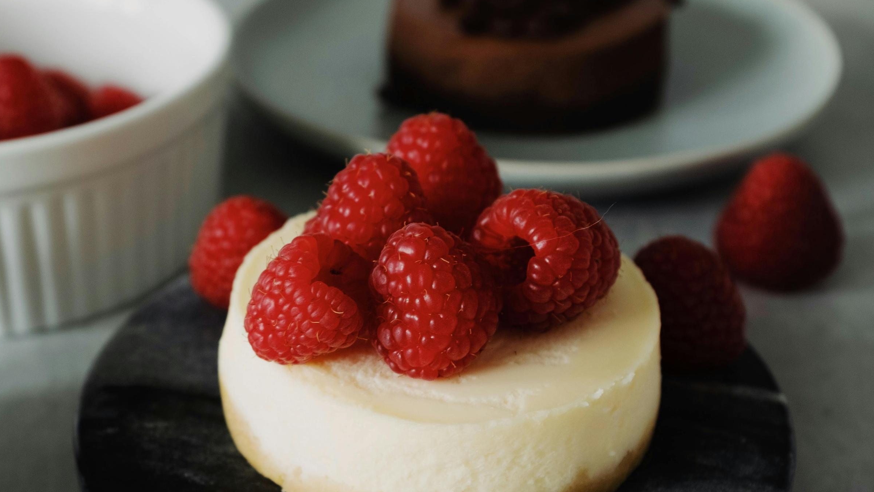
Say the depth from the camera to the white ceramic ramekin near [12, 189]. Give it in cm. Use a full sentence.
The white ceramic ramekin near [12, 189] has a depth from the camera of 31.2 cm.
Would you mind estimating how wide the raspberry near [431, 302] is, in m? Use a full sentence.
In reality, the raspberry near [431, 302] is 0.017 m wide.
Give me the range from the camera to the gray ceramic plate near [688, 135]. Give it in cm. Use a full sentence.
The gray ceramic plate near [688, 135] has a depth from the camera of 38.9 cm.
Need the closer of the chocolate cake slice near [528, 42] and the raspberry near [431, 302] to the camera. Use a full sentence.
Comparing the chocolate cake slice near [528, 42] and the raspberry near [431, 302], the smaller distance from the camera belongs to the raspberry.
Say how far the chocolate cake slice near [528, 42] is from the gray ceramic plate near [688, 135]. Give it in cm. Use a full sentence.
The Euclidean distance from the chocolate cake slice near [528, 42] to the gray ceramic plate near [688, 135] measures 4.2 cm.
